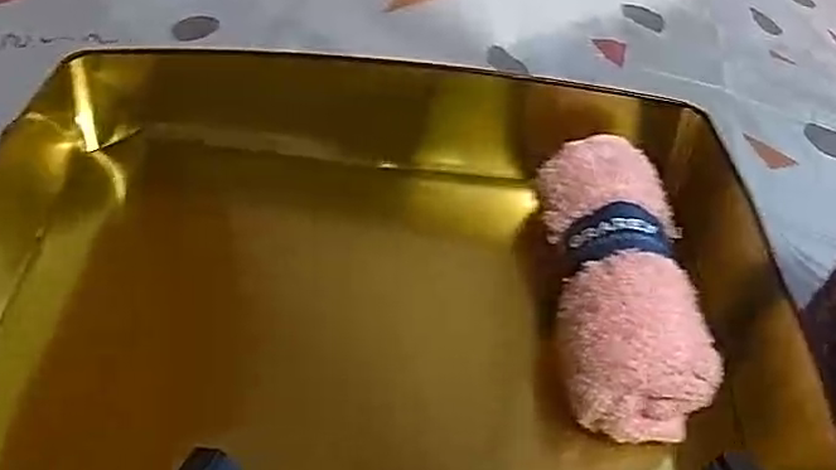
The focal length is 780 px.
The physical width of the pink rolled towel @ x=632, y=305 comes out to 46 mm.
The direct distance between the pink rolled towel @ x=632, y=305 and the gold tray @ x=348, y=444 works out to 101 mm.
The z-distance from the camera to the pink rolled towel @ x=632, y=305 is 246 mm.
